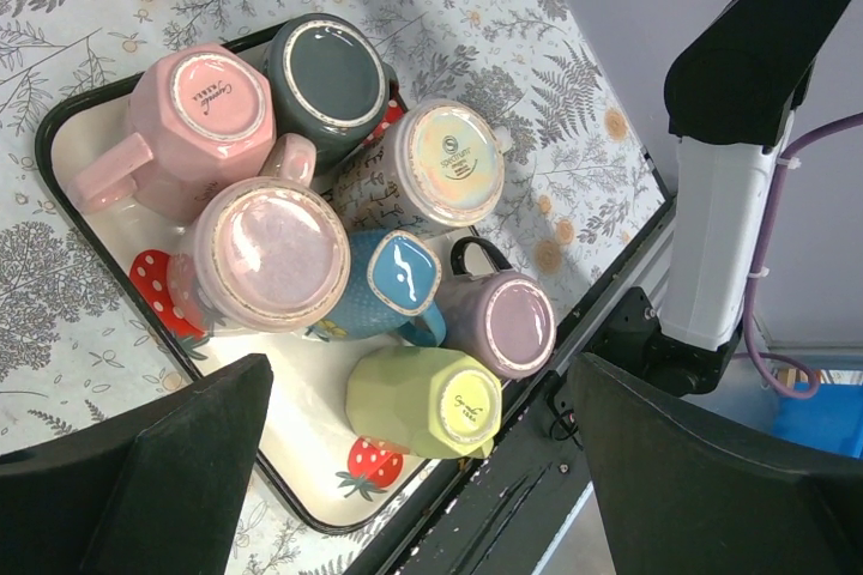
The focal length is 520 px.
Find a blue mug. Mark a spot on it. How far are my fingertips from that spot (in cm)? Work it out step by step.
Where the fingertips would meet: pixel (422, 358), depth ≈ 14.9 cm
Blue mug: pixel (387, 300), depth ≈ 31.9 cm
Ahead = object depth - fingertip depth = 31.9 - 14.9 = 17.0 cm
Right of the fingertips ≈ -2.4 cm
Down from the fingertips ≈ -1.4 cm
Distance = √(ahead² + right² + down²) = √(17.0² + (-2.4)² + (-1.4)²) = 17.2 cm
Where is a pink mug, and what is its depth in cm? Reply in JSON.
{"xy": [197, 144], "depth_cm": 26.3}
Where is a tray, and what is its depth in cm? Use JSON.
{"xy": [309, 443], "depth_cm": 38.8}
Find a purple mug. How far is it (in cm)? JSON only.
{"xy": [496, 306], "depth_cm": 38.7}
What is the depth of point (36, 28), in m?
0.323
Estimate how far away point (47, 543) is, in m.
0.061
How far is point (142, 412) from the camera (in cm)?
9.7
